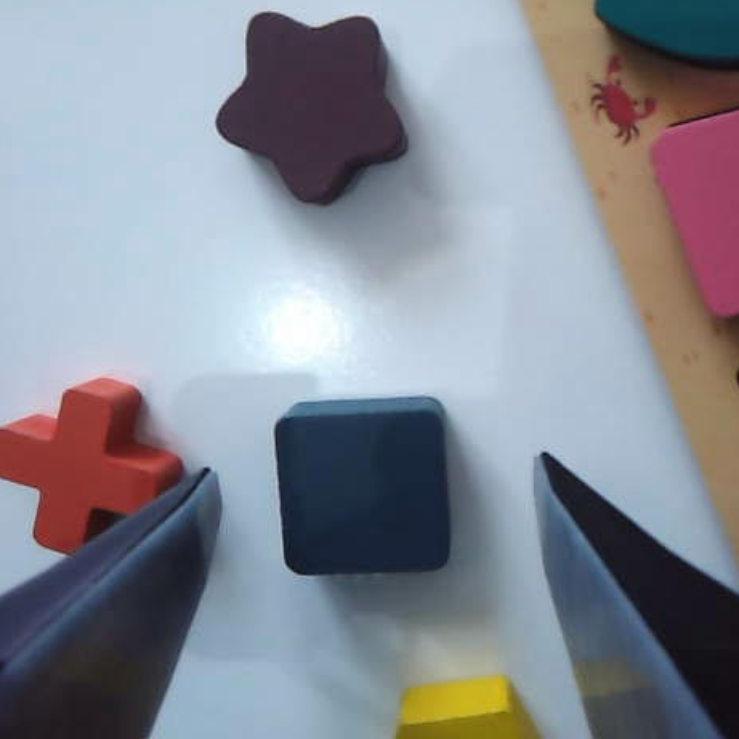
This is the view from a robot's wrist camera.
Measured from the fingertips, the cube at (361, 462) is 5 millimetres away.
